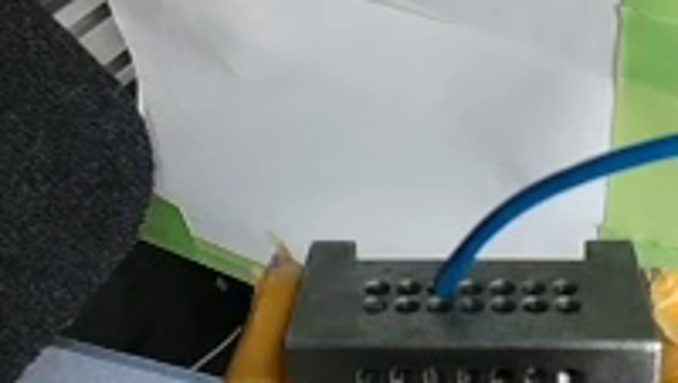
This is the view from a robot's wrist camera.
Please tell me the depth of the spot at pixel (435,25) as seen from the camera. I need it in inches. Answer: Maybe 12.7 inches.
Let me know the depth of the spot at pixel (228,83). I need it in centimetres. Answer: 43.4 centimetres from the camera.
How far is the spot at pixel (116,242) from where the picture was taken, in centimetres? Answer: The camera is 49.8 centimetres from the spot at pixel (116,242).
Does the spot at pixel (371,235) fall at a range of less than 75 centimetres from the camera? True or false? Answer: true
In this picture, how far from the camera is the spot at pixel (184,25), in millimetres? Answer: The camera is 432 millimetres from the spot at pixel (184,25).
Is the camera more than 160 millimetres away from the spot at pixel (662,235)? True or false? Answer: true
